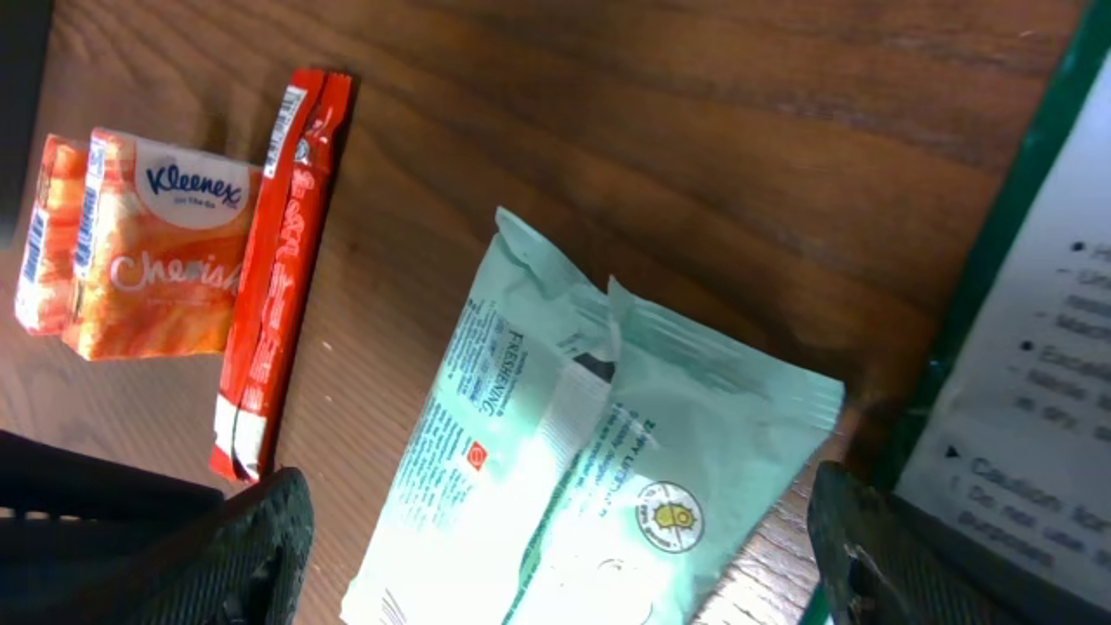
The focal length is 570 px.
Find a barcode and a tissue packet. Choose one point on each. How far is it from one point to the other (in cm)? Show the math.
Barcode: at (295, 94), depth ≈ 19.4 cm
Tissue packet: at (167, 209), depth ≈ 18.3 cm
Gap across the image ≈ 5.6 cm
Depth gap = 19.4 - 18.3 = 1.1 cm
Straight-line distance = √(gap across the image² + depth gap²) = √(5.6² + 1.1²) = 5.7 cm
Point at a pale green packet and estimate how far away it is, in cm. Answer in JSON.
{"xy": [518, 391], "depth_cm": 11.8}
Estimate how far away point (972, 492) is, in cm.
8.1
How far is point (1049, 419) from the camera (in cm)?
7.7
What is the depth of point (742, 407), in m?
0.101
